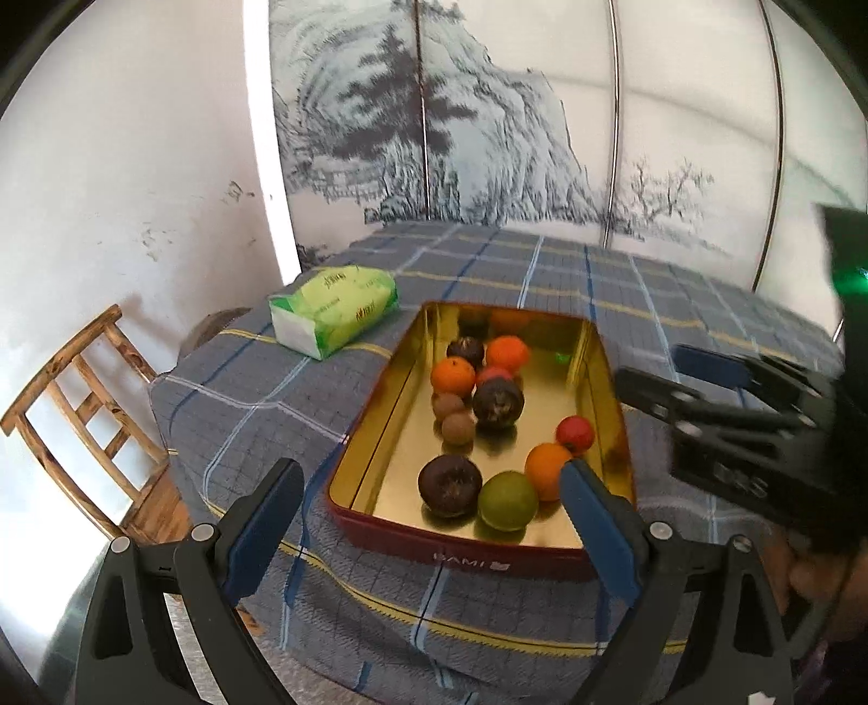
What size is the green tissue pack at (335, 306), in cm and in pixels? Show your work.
Actual span ≈ 15.8 cm
Edge pixels: (276, 339), (391, 276)
Span in the image = √((391 − 276)² + (339 − 276)²) = 131 px
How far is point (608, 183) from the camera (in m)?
0.67
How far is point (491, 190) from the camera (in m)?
0.78
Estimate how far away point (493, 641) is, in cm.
13.4
